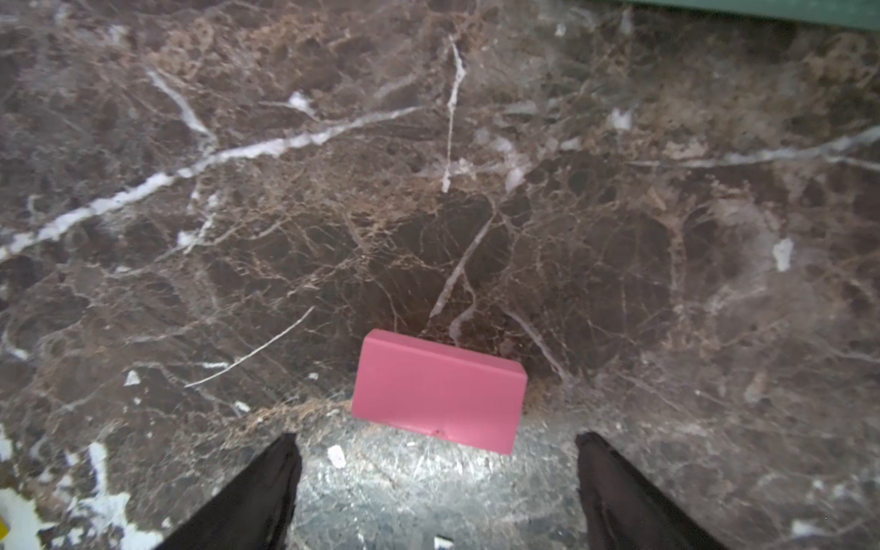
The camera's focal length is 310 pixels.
Query: how far r the fingers from the pink block @ (x=429, y=388)
Report lengths in centimeters.
Result: The fingertips are 2.1 cm from the pink block @ (x=429, y=388).
